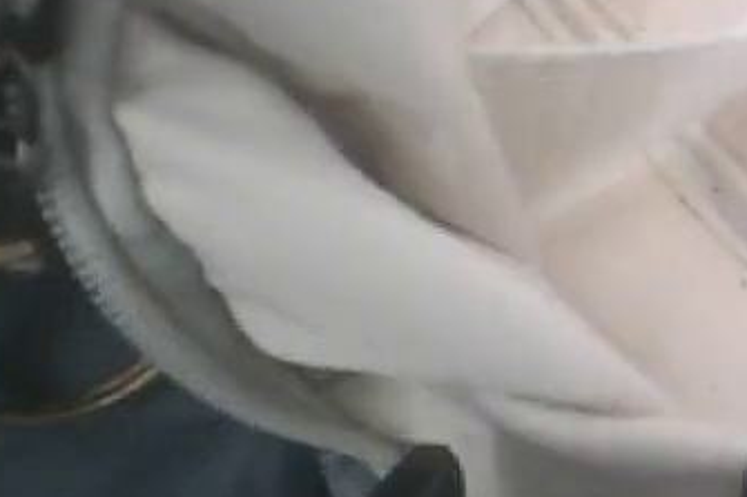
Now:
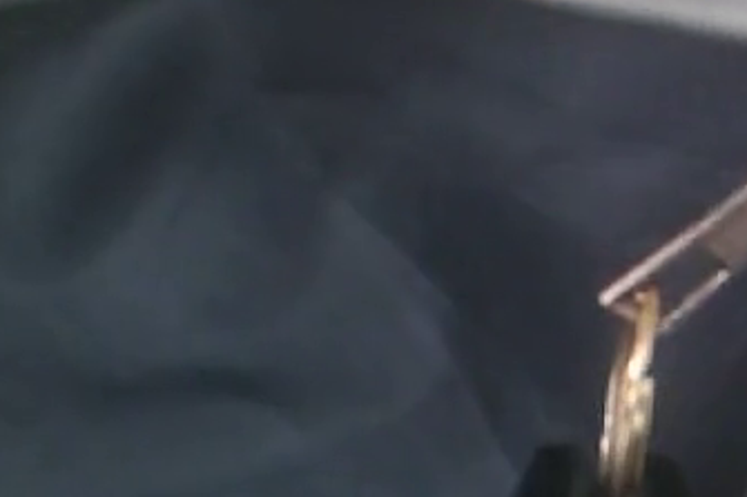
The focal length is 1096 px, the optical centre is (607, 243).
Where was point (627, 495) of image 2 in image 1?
on the gripper
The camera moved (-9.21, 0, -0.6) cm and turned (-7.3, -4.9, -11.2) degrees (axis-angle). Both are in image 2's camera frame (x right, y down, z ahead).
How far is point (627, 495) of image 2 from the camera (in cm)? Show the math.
In image 1: it moves with the camera, so can't triangulate
Depth by eye ≈ 10.5 cm
